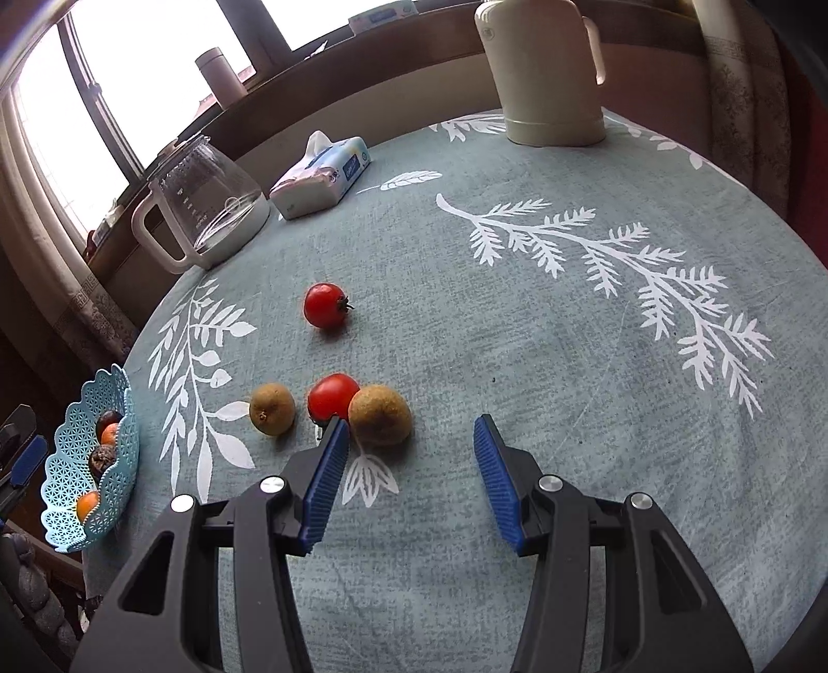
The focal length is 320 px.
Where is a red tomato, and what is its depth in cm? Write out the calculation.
Location: (329, 398)
Edge pixels: (320, 424), (341, 373)
Size in pixels = √((341 - 320)² + (424 - 373)²) = 55 px
Real size ≈ 2.6 cm
Depth = focal length · real size / size in pixels = 320 · 2.6 / 55 = 15.1 cm
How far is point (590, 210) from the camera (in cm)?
18.4
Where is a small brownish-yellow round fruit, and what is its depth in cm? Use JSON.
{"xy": [271, 400], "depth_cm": 15.5}
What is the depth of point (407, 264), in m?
0.214
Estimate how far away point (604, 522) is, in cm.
6.2
